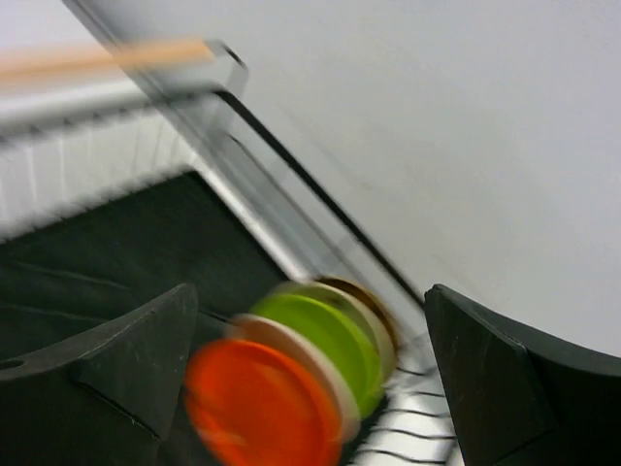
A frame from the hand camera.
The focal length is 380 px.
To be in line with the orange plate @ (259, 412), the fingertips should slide 2.0in to the left.
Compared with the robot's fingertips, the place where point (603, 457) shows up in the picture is lower.
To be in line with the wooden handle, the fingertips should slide 8.1in to the left.
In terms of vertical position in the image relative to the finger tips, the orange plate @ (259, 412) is further down.
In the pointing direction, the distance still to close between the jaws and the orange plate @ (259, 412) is 1.1in.
